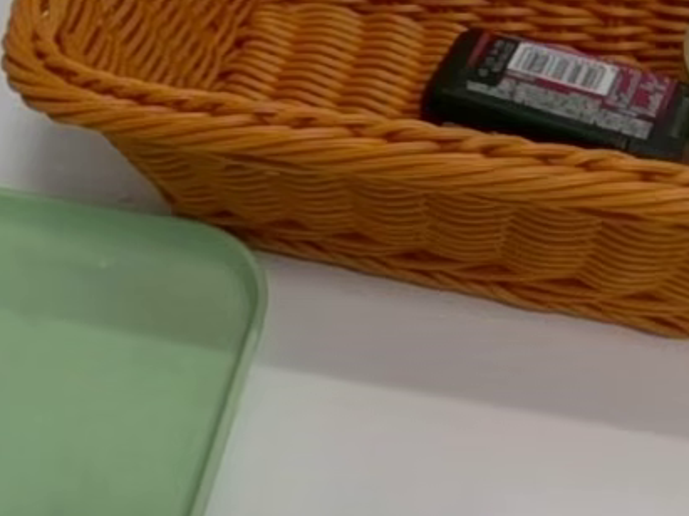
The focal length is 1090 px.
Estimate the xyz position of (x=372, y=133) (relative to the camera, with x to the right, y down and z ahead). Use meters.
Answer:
(0.007, -0.031, 0.287)

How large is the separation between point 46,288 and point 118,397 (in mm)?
52

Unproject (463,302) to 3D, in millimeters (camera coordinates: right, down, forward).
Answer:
(39, 15, 362)

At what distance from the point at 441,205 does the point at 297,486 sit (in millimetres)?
91

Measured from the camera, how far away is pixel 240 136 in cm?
28.8

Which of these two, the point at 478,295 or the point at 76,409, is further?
the point at 478,295

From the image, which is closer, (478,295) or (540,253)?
(540,253)

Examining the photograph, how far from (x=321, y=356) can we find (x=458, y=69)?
10.0 centimetres

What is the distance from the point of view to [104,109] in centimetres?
29.2

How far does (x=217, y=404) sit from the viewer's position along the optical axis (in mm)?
329

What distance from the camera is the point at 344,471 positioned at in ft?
1.039

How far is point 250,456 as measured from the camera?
0.319 meters

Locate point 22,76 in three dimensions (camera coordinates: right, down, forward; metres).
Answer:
(-0.088, -0.049, 0.301)

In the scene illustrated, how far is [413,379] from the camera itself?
341 millimetres

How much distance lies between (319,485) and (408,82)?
0.171 meters

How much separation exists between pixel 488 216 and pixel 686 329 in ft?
0.272

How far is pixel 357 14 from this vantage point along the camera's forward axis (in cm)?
45.1

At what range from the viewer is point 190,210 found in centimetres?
36.1

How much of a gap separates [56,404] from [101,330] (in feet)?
0.101

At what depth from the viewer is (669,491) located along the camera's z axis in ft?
1.040
